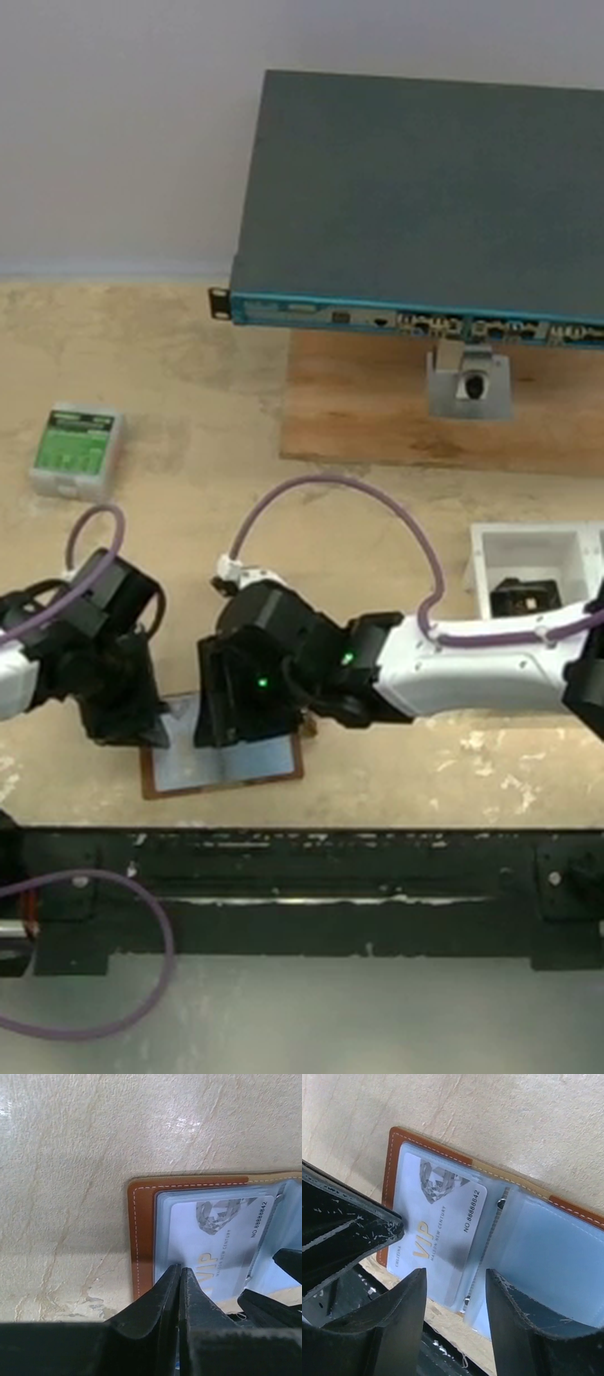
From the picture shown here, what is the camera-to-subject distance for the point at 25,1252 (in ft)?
0.465

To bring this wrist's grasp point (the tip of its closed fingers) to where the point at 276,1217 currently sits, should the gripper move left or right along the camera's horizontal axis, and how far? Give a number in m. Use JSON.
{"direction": "right", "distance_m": 0.055}

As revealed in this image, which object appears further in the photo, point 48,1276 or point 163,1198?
point 48,1276

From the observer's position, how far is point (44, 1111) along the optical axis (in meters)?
0.101

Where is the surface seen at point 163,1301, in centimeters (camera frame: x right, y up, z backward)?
(0.5, -2.7, -9.4)

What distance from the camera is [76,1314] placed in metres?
0.183

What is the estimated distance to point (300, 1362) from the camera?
0.028 m

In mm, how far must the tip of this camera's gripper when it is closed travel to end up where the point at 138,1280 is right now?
32

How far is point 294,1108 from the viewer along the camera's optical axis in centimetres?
11.1

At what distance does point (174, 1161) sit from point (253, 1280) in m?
0.105

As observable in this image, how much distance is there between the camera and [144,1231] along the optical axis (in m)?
0.141

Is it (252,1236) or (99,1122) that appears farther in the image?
(252,1236)

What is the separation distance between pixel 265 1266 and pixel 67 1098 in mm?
143

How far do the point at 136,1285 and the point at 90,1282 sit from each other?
2.7 cm

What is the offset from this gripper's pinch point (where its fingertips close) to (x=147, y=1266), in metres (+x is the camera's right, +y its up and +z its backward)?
(-0.018, 0.002, -0.011)

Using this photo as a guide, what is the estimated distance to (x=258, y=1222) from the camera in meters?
0.145

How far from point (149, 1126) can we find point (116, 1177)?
0.027 metres

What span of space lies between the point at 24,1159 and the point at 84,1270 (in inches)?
2.72

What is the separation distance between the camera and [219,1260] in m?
0.156

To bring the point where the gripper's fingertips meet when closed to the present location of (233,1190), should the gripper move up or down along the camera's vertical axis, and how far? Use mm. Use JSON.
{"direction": "up", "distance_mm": 43}

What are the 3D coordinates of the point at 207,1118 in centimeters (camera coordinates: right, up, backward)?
(2.3, 4.4, -10.9)

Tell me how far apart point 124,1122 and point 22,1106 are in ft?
0.111

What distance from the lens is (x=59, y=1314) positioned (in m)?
0.179

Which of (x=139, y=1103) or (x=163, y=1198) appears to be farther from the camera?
(x=163, y=1198)

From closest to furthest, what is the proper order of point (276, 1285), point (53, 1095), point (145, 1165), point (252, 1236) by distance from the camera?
point (53, 1095), point (145, 1165), point (252, 1236), point (276, 1285)

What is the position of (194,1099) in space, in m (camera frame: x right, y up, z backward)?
(0.017, 0.049, -0.104)

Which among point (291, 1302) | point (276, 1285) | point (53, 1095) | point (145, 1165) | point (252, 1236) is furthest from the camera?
point (291, 1302)
